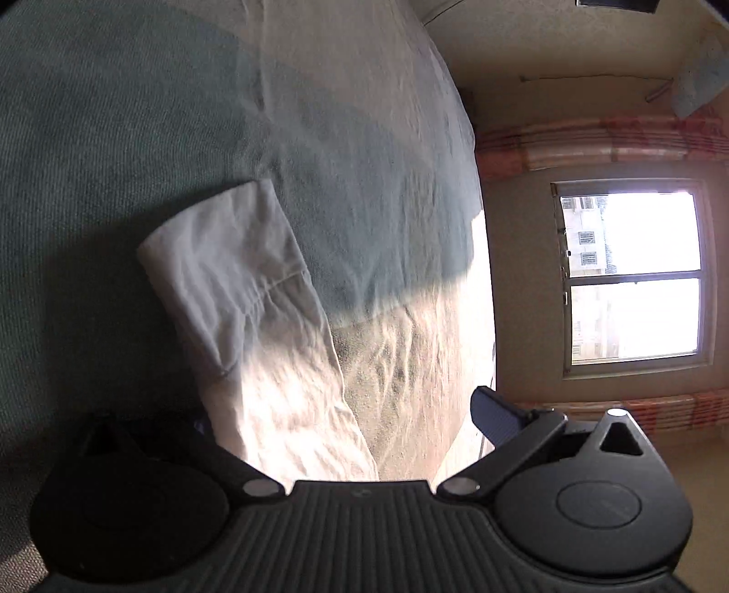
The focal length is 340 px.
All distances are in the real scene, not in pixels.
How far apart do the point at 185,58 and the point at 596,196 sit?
8.534 feet

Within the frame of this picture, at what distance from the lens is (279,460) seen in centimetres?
13.3

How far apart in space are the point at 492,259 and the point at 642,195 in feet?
4.343

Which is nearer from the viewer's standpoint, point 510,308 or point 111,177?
point 111,177

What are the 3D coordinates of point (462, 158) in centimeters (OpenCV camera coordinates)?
(23.3, -34.6, 71.2)

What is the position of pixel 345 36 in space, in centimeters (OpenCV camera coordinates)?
(-1.3, -21.5, 20.6)

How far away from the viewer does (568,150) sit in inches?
66.35

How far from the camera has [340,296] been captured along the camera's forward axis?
7.26 inches

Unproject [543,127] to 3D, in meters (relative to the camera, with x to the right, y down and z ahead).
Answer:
(1.182, -1.175, 1.760)

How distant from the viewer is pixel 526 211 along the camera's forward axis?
2.016 metres

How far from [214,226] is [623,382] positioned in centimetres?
269.9

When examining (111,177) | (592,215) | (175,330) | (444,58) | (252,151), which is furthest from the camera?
(592,215)

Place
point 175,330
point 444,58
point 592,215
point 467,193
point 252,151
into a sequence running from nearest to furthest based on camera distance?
point 175,330
point 252,151
point 467,193
point 444,58
point 592,215

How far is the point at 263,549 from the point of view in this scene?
0.042m

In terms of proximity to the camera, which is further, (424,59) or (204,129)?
(424,59)

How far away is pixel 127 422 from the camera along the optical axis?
0.075 metres

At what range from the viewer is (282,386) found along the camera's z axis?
13.9 cm

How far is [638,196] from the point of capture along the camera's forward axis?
1.753m

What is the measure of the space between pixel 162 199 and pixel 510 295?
2311 millimetres

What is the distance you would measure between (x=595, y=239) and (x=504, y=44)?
1446mm

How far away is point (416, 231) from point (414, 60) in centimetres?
30.6

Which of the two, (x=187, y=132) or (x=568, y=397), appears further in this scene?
(x=568, y=397)

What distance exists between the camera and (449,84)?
28.82 inches
